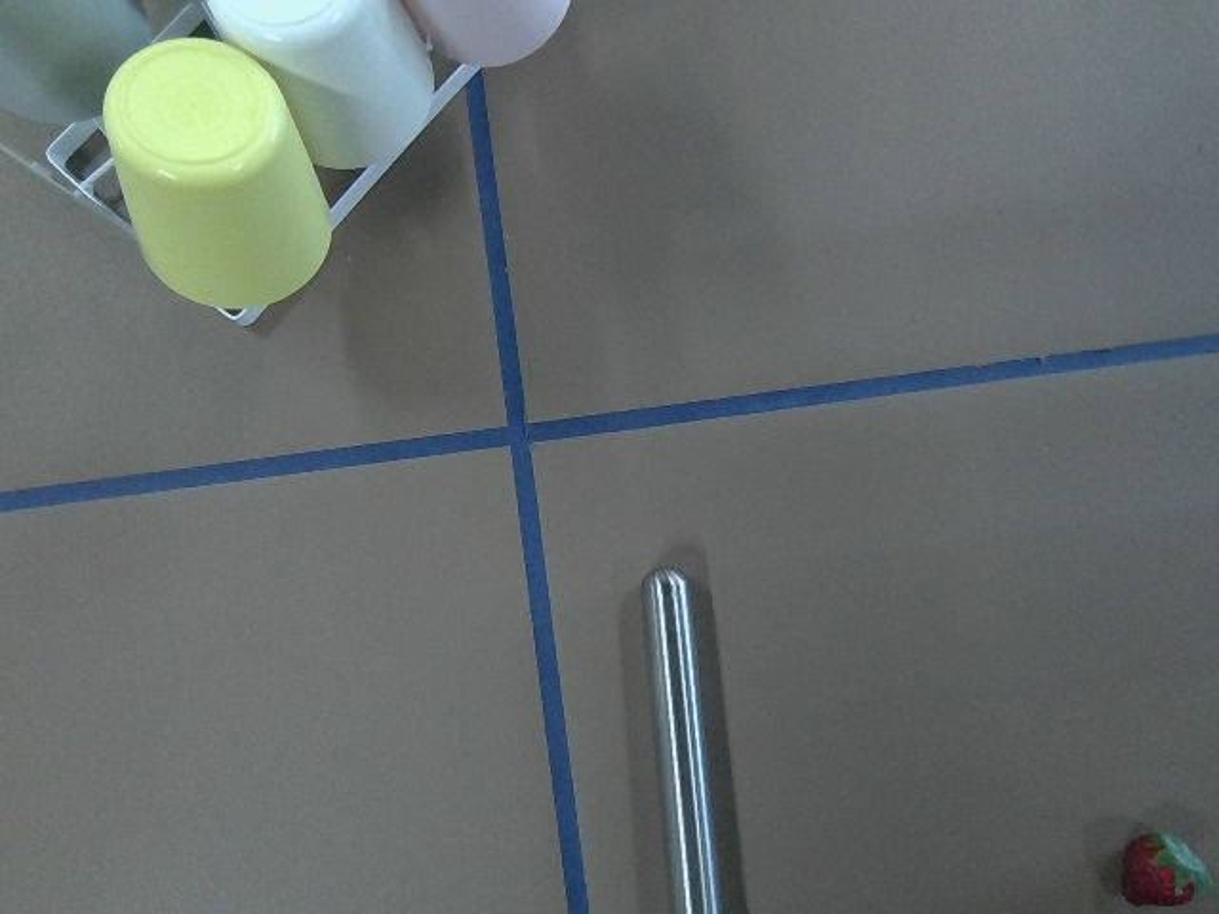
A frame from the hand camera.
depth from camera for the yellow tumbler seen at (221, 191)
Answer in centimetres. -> The yellow tumbler seen at (221, 191) sits about 29.8 centimetres away.
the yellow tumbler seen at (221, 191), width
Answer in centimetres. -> The yellow tumbler seen at (221, 191): about 6.3 centimetres.
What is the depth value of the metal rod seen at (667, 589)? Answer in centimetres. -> Close to 41.8 centimetres.
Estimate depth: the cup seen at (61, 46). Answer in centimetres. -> Somewhere near 34.4 centimetres.
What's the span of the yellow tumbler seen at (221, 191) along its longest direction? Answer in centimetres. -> About 9.9 centimetres, I think.
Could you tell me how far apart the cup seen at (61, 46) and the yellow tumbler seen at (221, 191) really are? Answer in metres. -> Best guess: 0.119 metres.
